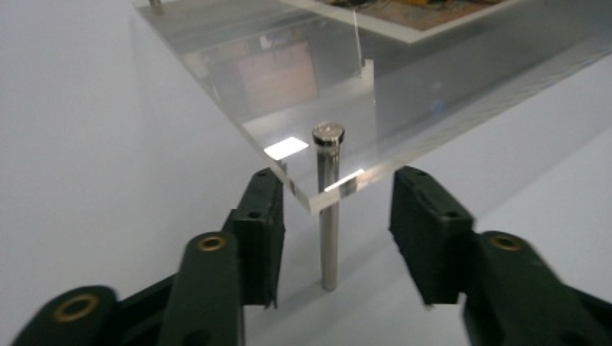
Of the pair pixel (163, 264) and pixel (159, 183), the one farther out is pixel (159, 183).
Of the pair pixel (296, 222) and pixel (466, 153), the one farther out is pixel (466, 153).
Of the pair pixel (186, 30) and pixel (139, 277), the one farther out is pixel (186, 30).
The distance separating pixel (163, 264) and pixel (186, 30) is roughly 16 centimeters.
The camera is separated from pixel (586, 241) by 14 centimeters.
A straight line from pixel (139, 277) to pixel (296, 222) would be 6 centimeters long.
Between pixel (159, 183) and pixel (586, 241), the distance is 19 centimeters.
